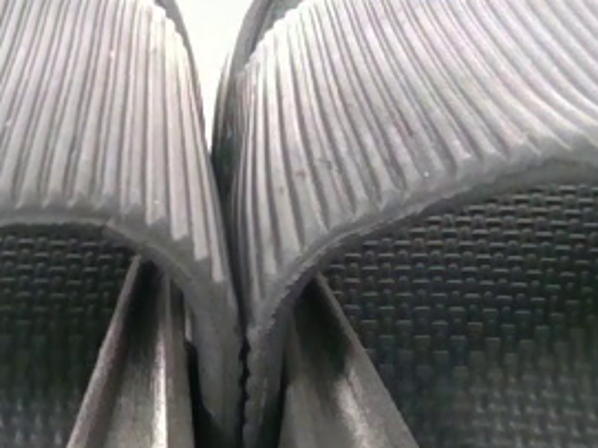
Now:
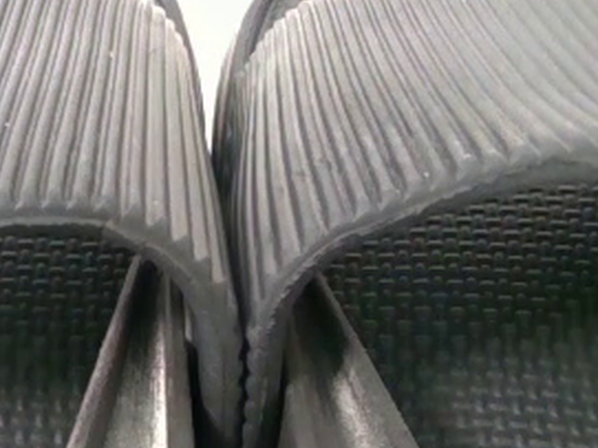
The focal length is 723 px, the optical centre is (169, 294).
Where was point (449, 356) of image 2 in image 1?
moved
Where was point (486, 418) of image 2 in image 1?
moved
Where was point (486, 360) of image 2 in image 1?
moved
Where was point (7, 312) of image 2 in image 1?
moved
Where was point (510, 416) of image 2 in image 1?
moved
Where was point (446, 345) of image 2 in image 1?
moved
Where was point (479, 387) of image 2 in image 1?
moved
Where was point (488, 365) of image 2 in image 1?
moved
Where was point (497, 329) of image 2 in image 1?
moved
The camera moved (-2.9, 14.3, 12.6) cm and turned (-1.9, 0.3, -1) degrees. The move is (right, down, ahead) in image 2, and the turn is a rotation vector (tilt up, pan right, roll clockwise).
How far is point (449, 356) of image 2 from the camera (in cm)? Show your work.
In image 1: it moved, so can't triangulate
Depth ≈ 11.6 cm
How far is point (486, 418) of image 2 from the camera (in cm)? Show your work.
In image 1: it moved, so can't triangulate
Depth ≈ 11.0 cm
